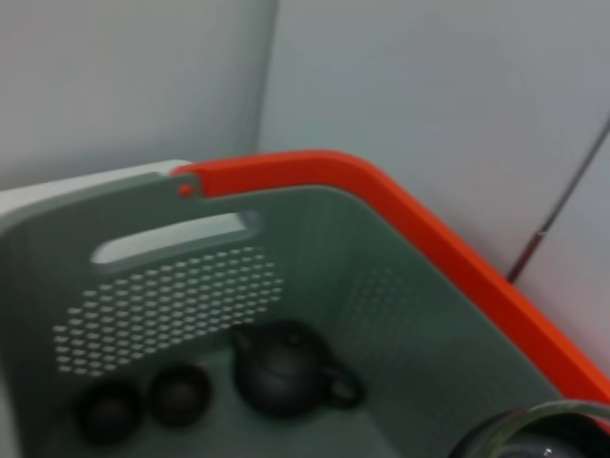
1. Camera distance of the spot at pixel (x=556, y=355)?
~307 millimetres
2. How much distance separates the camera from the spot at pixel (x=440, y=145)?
~409 millimetres
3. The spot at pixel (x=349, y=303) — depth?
~448 millimetres
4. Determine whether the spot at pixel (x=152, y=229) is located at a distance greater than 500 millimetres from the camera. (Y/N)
N
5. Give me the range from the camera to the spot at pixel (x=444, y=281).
~363 millimetres
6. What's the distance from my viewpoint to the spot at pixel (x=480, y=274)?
~339 millimetres
